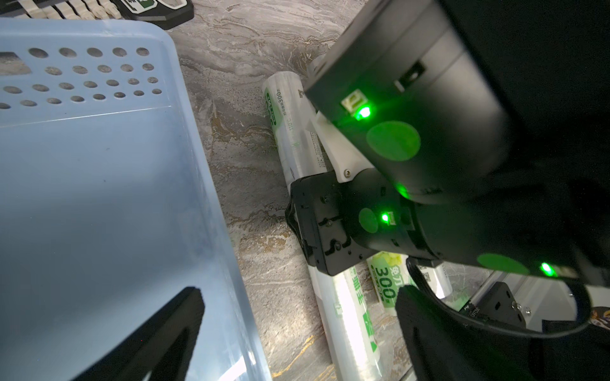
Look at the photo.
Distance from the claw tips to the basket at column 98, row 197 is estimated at 20.4 cm.
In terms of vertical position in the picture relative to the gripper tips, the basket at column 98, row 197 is further up.
